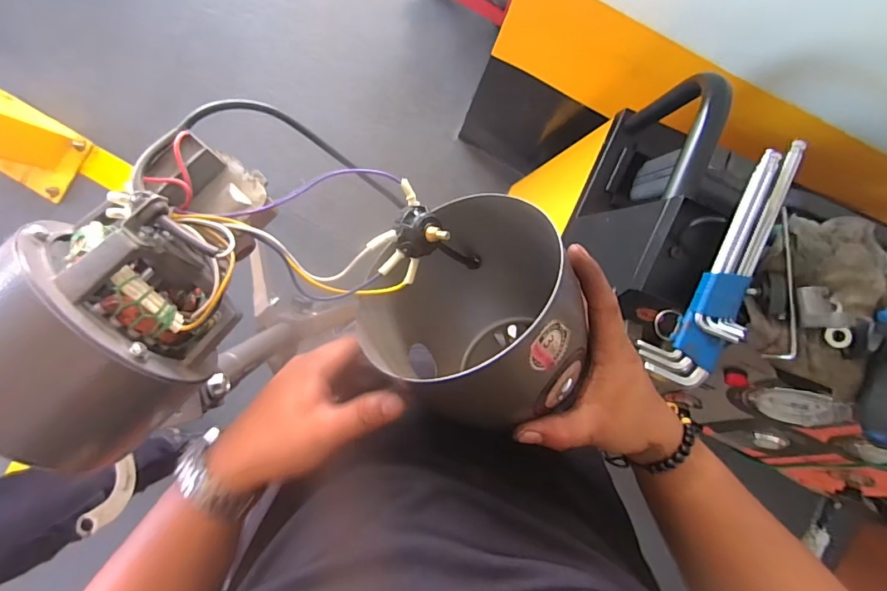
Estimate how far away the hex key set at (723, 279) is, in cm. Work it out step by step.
Endpoints: (806, 146), (652, 375)
Physical size ~ 23.0 cm
Size in pixels = sqrt((806 - 652)**2 + (375 - 146)**2) = 276 px
Focal length ~ 440 px
Depth = focal length * physical size / size in pixels = 440 * 23.0 / 276 = 36.7 cm
